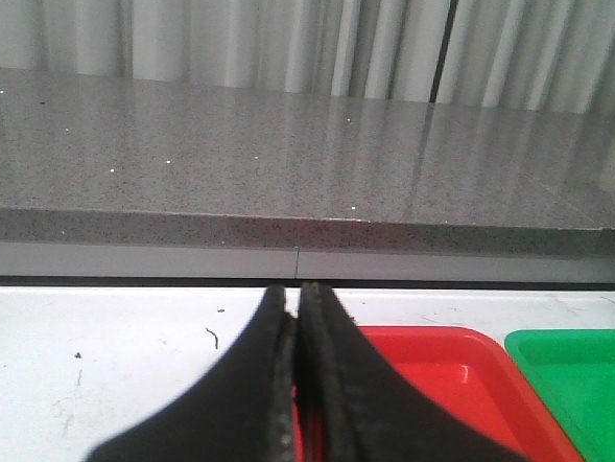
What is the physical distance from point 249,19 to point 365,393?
1130 mm

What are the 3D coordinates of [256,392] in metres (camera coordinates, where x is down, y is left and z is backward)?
(0.023, 0.007, -0.075)

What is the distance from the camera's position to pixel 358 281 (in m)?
0.643

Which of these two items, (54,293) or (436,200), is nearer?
(54,293)

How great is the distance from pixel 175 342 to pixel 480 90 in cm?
101.9

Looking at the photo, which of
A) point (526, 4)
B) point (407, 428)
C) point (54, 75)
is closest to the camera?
point (407, 428)

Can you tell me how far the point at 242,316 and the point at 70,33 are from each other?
83.2cm

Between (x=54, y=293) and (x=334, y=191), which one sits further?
(x=334, y=191)

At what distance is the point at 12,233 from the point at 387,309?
42.0 centimetres

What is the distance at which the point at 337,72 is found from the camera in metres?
1.164

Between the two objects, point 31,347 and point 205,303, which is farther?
point 205,303

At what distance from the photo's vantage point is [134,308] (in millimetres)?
555

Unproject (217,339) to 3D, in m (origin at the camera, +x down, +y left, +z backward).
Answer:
(0.109, 0.091, -0.525)

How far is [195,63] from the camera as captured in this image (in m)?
1.140

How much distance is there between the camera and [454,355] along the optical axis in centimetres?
52.3

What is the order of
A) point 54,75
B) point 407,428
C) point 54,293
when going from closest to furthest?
1. point 407,428
2. point 54,293
3. point 54,75

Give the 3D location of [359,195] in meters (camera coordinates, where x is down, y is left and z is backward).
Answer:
(-0.045, -0.067, -0.656)

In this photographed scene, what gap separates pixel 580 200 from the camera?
2.384 feet

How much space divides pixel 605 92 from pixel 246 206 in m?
1.130

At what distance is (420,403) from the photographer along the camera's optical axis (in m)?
0.074

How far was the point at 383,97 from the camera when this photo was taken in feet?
4.001

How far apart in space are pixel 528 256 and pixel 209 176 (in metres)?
0.418

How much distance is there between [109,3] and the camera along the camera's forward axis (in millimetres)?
1055
